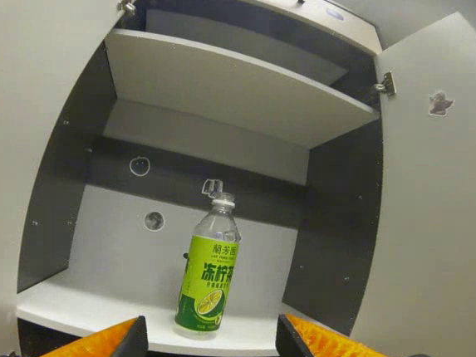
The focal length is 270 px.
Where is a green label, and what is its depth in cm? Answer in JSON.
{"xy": [213, 254], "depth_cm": 29.9}
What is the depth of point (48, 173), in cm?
28.8
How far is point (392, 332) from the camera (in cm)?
24.2
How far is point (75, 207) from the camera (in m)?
0.446
